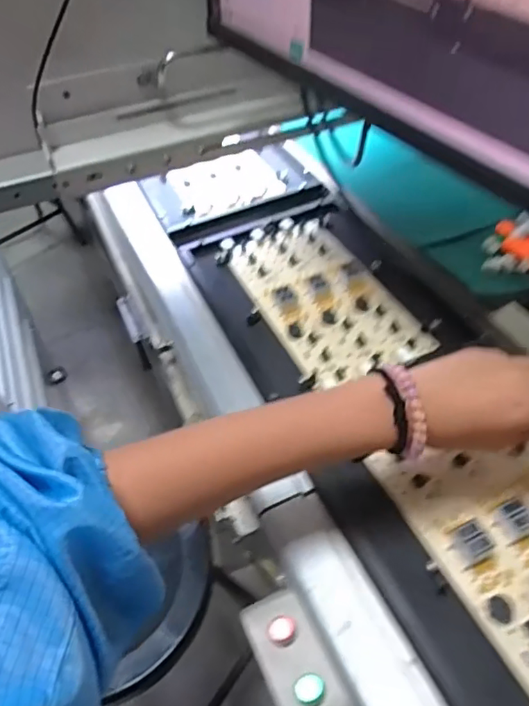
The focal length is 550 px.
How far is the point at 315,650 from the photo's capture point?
35.6cm

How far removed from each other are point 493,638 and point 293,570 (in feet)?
0.46

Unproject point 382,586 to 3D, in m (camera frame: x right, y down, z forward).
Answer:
(0.084, 0.166, 0.389)

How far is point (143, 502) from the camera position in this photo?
31.7cm

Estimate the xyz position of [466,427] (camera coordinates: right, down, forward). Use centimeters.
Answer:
(13.7, 5.1, 37.2)

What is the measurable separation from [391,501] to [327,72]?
13.51 inches

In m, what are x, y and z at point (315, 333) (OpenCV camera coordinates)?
(0.053, -0.020, 0.566)

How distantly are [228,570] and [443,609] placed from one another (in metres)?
0.42

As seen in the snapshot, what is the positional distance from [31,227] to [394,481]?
1.91 m

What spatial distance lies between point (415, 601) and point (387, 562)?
0.03 meters

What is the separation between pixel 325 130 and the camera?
23.90 inches

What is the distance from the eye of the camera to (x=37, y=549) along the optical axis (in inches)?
10.23

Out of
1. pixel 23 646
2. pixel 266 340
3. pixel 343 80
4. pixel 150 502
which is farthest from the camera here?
pixel 266 340

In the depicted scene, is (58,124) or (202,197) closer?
(58,124)

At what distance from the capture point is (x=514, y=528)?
1.337 ft

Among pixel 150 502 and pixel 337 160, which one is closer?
pixel 150 502

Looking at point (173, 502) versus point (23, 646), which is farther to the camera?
point (173, 502)

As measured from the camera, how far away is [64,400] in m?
1.46

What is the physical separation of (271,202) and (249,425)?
0.47 metres

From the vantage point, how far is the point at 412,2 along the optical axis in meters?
0.33

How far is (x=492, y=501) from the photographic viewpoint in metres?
0.42

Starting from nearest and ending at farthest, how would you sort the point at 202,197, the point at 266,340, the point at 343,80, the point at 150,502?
the point at 150,502 < the point at 343,80 < the point at 266,340 < the point at 202,197

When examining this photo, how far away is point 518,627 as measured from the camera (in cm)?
36.5
